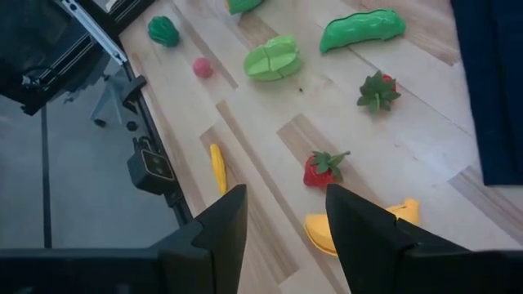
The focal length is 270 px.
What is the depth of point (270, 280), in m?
0.26
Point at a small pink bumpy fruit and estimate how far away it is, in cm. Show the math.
Position in the image: (202, 69)
Endpoints: (199, 58), (205, 78)
Apparent span = √((205 − 199)² + (78 − 58)²) = 21 px
True span ≈ 3.0 cm
Distance = focal length × true span / apparent span = 270 × 3.0 / 21 = 38.6 cm
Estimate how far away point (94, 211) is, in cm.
167.3
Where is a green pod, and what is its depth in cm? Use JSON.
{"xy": [374, 24], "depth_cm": 29.1}
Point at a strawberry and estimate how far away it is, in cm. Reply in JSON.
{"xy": [322, 175], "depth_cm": 24.3}
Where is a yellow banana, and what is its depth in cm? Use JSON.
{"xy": [218, 166], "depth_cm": 32.2}
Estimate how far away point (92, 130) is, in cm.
203.8
